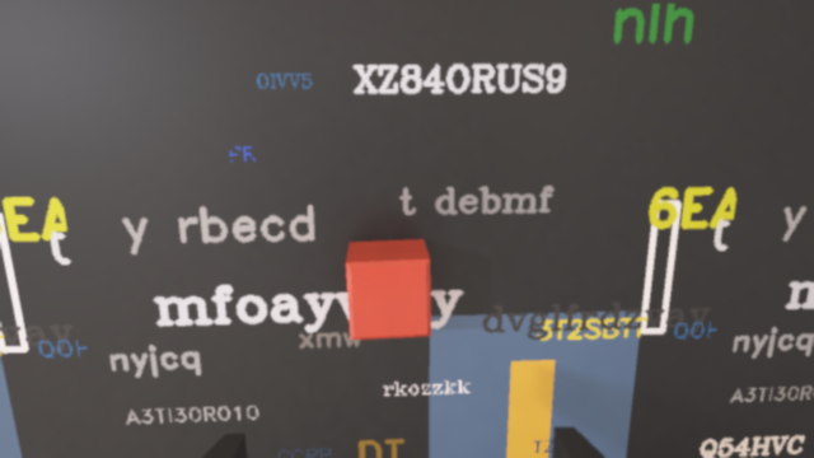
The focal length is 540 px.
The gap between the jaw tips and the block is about 7.0 centimeters.
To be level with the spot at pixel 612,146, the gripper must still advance 10.0 centimeters.
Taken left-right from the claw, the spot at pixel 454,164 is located 2.1 centimeters to the right.
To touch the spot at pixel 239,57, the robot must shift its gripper 5.5 centimeters to the left, 9.0 centimeters up and 9.5 centimeters forward.
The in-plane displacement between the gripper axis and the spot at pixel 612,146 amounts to 8.1 centimeters to the right and 5.8 centimeters up.
